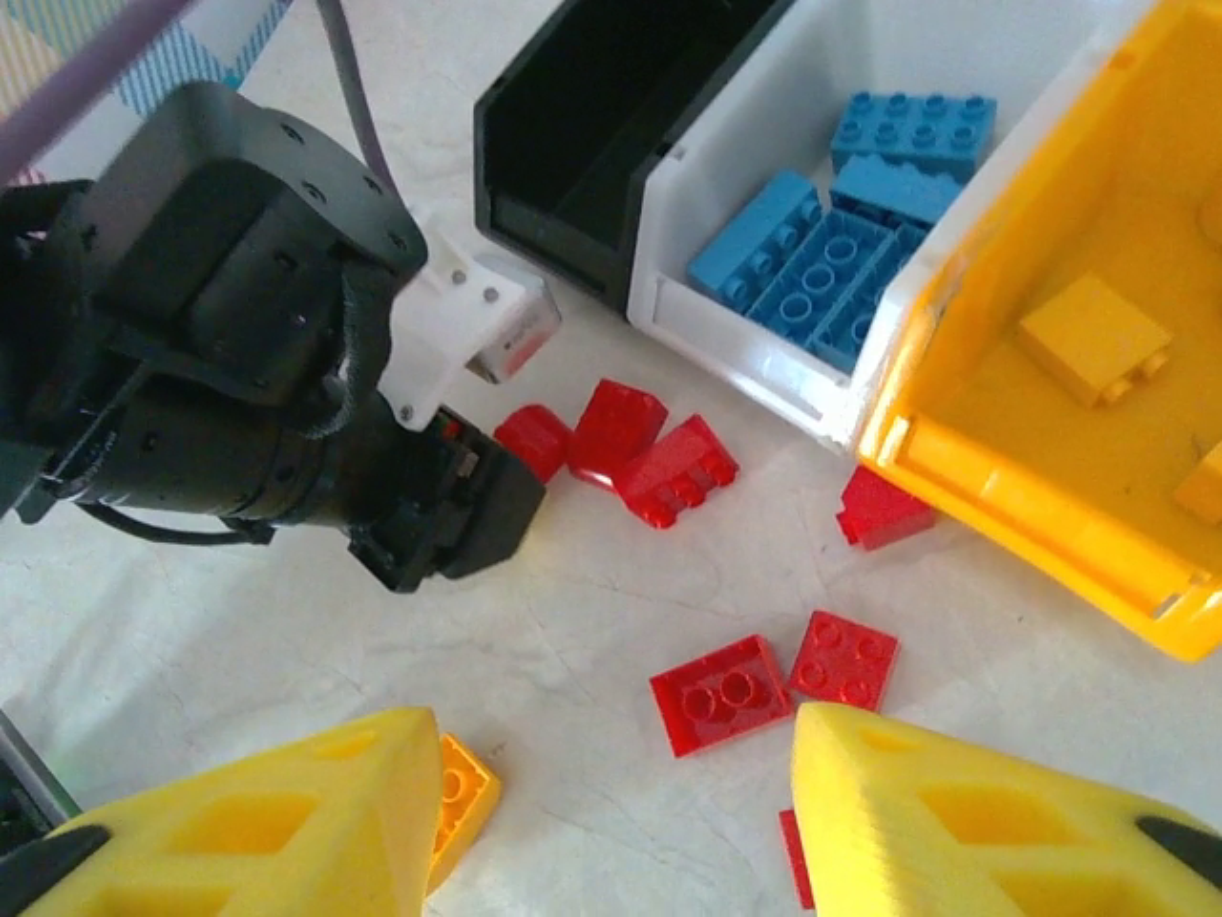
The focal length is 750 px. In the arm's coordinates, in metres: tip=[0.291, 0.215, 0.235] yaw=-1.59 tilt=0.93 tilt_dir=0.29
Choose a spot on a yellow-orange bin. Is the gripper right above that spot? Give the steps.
Yellow-orange bin: pixel (1012, 497)
Where the gripper would land: (836, 773)
Error right in the picture ≈ 0.072 m
Error up in the picture ≈ 0.081 m
Picture right, in the arm's axes = (cos(yaw), sin(yaw)) = (cos(-1.59), sin(-1.59)) = (-0.019, -1.000)
Picture up, in the arm's axes = (-sin(yaw), cos(yaw)) = (1.000, -0.019)
Move = error right × picture right + error up × picture up = 0.072 × (-0.019, -1.000) + 0.081 × (1.000, -0.019) = (0.080, -0.074) m
New position = tip + move = (0.291, 0.215) + (0.080, -0.074) = (0.371, 0.141) m
Length of the move = √(0.080² + (-0.074)²) = 0.109 m
Lined up (within 0.02 m)? 0.109 ≥ 0.02, so no
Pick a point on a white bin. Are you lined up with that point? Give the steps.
White bin: pixel (745, 344)
Where the gripper would land: (836, 773)
Error right in the picture ≈ -0.009 m
Error up in the picture ≈ 0.159 m
Picture right, in the arm's axes = (cos(yaw), sin(yaw)) = (cos(-1.59), sin(-1.59)) = (-0.019, -1.000)
Picture up, in the arm's axes = (-sin(yaw), cos(yaw)) = (1.000, -0.019)
Move = error right × picture right + error up × picture up = -0.009 × (-0.019, -1.000) + 0.159 × (1.000, -0.019) = (0.159, 0.006) m
New position = tip + move = (0.291, 0.215) + (0.159, 0.006) = (0.450, 0.221) m
Length of the move = √(0.159² + 0.006²) = 0.159 m
Lined up (within 0.02 m)? 0.159 ≥ 0.02, so no
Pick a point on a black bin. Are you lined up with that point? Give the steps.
Black bin: pixel (573, 96)
Where the gripper would land: (836, 773)
Error right in the picture ≈ -0.086 m
Error up in the picture ≈ 0.331 m
Picture right, in the arm's axes = (cos(yaw), sin(yaw)) = (cos(-1.59), sin(-1.59)) = (-0.019, -1.000)
Picture up, in the arm's axes = (-sin(yaw), cos(yaw)) = (1.000, -0.019)
Move = error right × picture right + error up × picture up = -0.086 × (-0.019, -1.000) + 0.331 × (1.000, -0.019) = (0.333, 0.080) m
New position = tip + move = (0.291, 0.215) + (0.333, 0.080) = (0.624, 0.295) m
Length of the move = √(0.333² + 0.080²) = 0.342 m
Lined up (within 0.02 m)? 0.342 ≥ 0.02, so no
